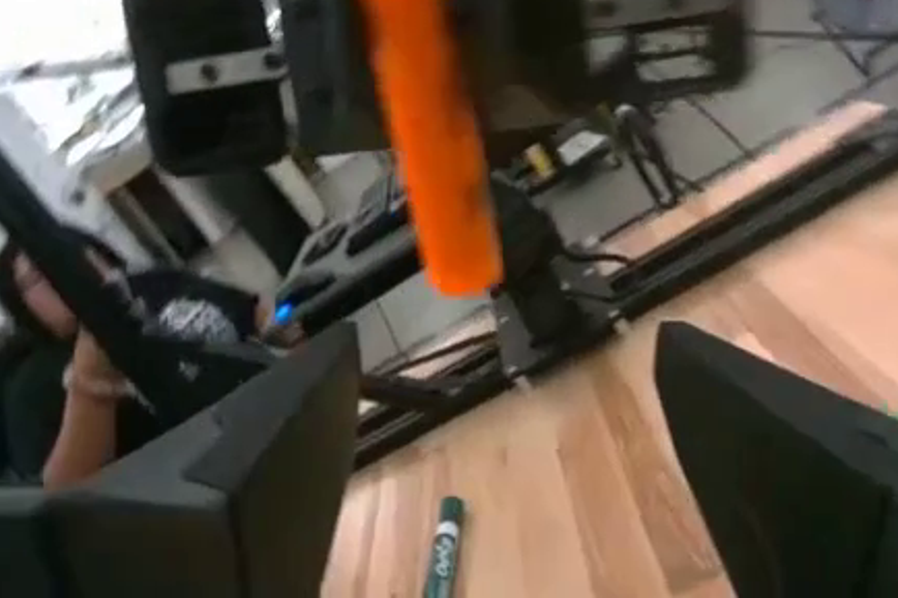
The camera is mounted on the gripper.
Are you pointing at the orange marker seen at (408, 81) closely enough that the miss is under 2 cm?
no

distance from camera to the orange marker seen at (408, 81) in cm? No need to be exact. Reply in plain English.
Its depth is about 14 cm.

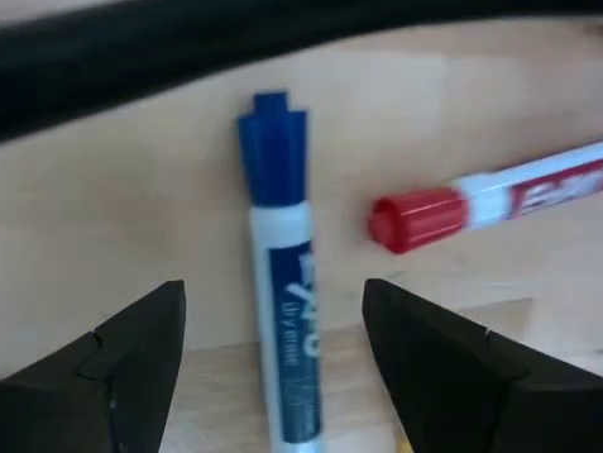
distance from camera to the red-capped marker seen at (503, 199) in cm? No need to be exact. Reply in plain English.
Its depth is about 12 cm.

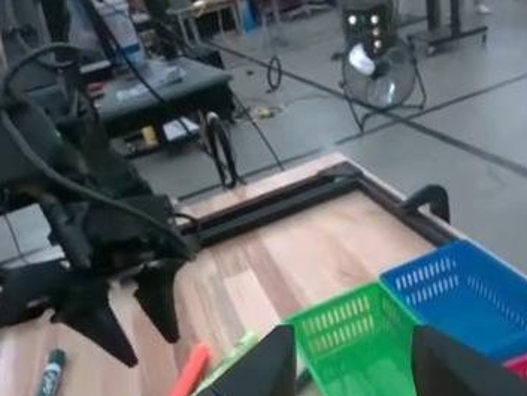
distance from camera to the orange marker seen at (184, 378) in cm? No need to be exact. Reply in plain English.
Its depth is about 52 cm.

